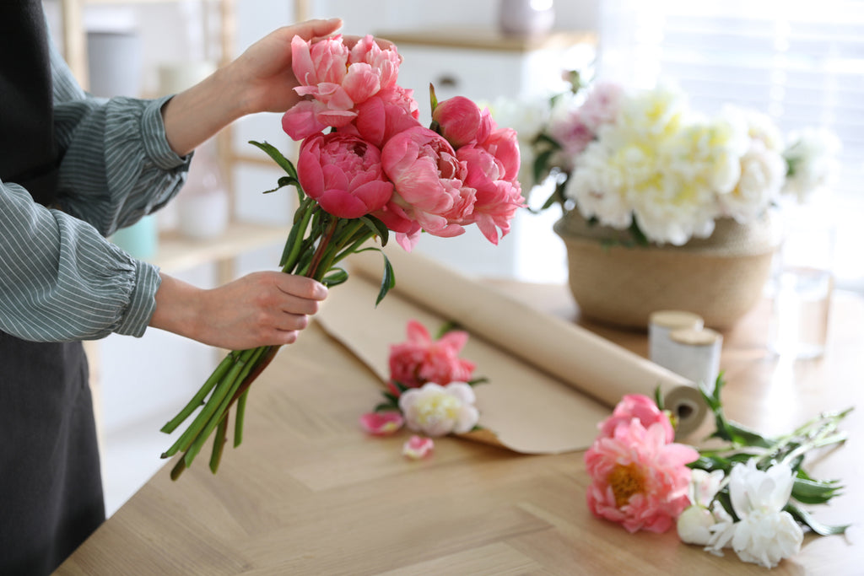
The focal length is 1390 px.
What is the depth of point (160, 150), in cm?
153.7
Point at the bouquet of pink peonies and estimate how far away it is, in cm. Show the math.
Location: (363, 191)
Endpoints: (173, 475), (432, 92)
Apparent size = sqrt((432 - 173)^2 + (475 - 92)^2) = 462 px
Real size: about 43.0 cm
Distance from the camera = focal length * real size / apparent size = 1390 * 43.0 / 462 = 129.4 cm
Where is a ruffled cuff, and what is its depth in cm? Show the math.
Location: (141, 300)
Endpoints: (131, 335), (151, 264)
Apparent size = sqrt((151 - 131)^2 + (335 - 264)^2) = 74 px
Real size: about 7.0 cm
Distance from the camera = focal length * real size / apparent size = 1390 * 7.0 / 74 = 131.5 cm
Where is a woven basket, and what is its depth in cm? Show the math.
Location: (668, 271)
Endpoints: (569, 273), (769, 269)
Apparent size = sqrt((769 - 569)^2 + (273 - 269)^2) = 200 px
Real size: about 28.5 cm
Distance from the camera = focal length * real size / apparent size = 1390 * 28.5 / 200 = 198.1 cm
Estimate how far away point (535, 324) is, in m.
1.88
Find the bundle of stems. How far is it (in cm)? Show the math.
Location: (247, 364)
Endpoints: (175, 478), (335, 217)
Apparent size = sqrt((335 - 175)^2 + (478 - 217)^2) = 306 px
Real size: about 31.0 cm
Distance from the camera = focal length * real size / apparent size = 1390 * 31.0 / 306 = 140.8 cm
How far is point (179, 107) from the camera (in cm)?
152.7
